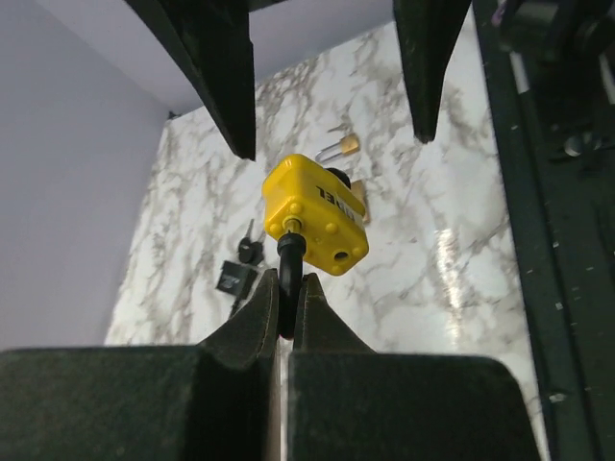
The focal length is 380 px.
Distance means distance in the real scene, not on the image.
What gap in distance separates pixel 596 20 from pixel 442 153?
201 millimetres

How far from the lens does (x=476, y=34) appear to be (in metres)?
0.54

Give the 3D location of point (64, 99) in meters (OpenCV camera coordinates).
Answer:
(-0.476, -0.264, 0.722)

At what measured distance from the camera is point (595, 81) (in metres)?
0.41

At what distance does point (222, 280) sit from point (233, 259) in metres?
0.05

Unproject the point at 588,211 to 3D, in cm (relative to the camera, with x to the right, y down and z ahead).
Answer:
(28.4, -2.4, 38.0)

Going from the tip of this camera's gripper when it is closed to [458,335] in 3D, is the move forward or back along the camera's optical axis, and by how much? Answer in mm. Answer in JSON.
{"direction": "forward", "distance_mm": 248}

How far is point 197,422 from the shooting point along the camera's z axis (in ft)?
0.13

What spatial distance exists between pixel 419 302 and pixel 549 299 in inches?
5.07

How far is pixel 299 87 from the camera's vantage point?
0.70 m

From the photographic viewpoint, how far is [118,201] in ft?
2.60

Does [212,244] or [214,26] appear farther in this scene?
[212,244]

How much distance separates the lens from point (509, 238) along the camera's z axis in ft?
1.34

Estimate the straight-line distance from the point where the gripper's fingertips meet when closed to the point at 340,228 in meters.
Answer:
0.03

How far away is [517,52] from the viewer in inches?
15.16

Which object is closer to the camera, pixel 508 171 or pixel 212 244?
pixel 508 171

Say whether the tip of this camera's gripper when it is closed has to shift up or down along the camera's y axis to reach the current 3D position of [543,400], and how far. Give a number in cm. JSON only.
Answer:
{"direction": "down", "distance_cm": 13.2}

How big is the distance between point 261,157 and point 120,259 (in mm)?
373

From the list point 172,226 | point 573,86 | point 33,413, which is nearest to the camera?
point 33,413

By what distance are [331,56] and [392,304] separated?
484mm

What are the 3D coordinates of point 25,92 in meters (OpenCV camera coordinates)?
(-0.506, -0.253, 0.661)

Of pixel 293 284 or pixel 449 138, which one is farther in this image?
pixel 449 138

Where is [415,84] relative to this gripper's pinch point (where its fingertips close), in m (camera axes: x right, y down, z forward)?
(0.044, -0.073, -0.015)

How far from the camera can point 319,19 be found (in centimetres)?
69.4

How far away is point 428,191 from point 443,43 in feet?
1.19

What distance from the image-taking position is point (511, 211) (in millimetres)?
420

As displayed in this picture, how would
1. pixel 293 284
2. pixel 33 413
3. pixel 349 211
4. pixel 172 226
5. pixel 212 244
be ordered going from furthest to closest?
pixel 172 226
pixel 212 244
pixel 349 211
pixel 293 284
pixel 33 413
